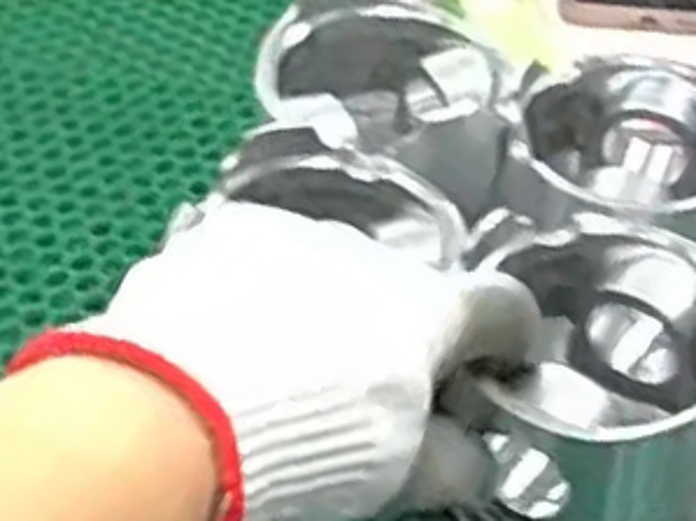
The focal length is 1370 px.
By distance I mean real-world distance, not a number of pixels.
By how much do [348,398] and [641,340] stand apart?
0.15 m

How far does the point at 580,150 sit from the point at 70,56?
0.25 m

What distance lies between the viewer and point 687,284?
16.77 inches

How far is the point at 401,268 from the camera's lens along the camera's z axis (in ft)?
1.20

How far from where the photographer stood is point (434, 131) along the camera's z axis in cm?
46.6

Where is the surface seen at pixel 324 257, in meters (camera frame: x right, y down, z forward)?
(-0.006, -0.001, 0.364)

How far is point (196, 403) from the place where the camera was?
28.2 cm

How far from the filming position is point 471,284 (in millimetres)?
367

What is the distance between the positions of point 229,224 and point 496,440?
10.2 cm

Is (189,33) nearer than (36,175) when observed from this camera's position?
No

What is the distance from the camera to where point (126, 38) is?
648mm

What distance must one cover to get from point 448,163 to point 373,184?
0.03 meters

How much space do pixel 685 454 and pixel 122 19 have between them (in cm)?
37.5

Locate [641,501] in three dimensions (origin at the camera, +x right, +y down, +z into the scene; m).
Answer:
(0.088, 0.073, 0.406)

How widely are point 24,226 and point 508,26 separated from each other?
0.21m

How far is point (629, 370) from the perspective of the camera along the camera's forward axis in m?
0.43

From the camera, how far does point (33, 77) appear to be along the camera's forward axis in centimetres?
62.9

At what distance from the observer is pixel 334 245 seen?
0.37 m

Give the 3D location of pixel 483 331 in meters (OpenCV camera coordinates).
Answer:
(0.037, 0.019, 0.374)
